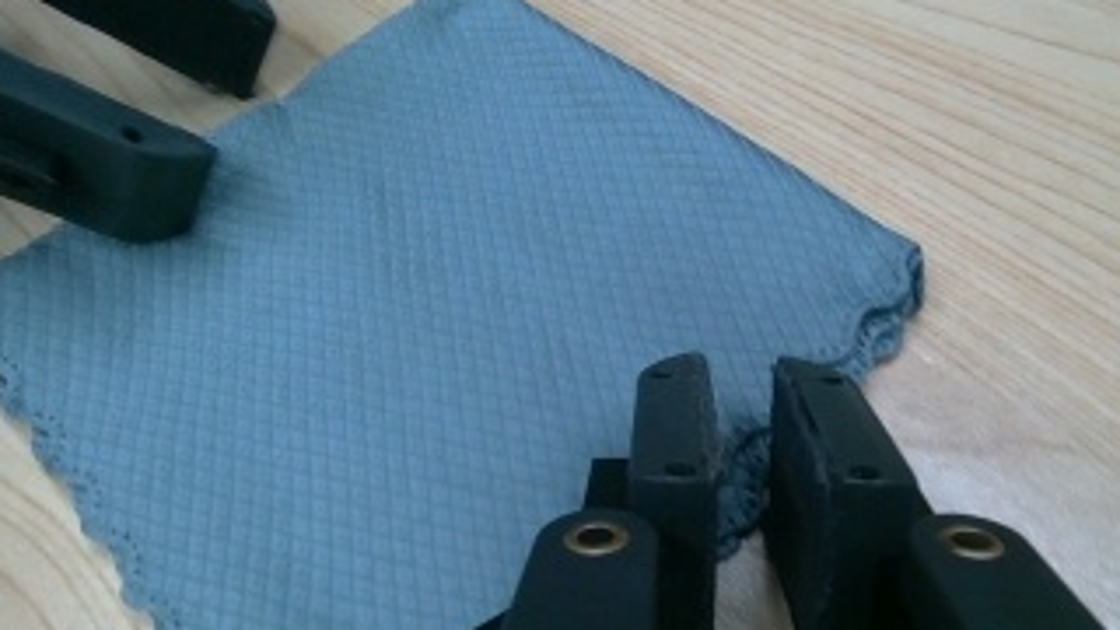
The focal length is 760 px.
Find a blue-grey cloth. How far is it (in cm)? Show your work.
Location: (316, 386)
Edge pixels: (113, 548), (761, 151)
Apparent span = √((761 - 113)² + (548 - 151)²) = 760 px
Real span ≈ 12.2 cm
Depth = focal length × real span / apparent span = 760 × 12.2 / 760 = 12.2 cm
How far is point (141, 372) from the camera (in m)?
0.12
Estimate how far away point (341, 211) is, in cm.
13.8
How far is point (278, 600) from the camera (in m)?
0.10
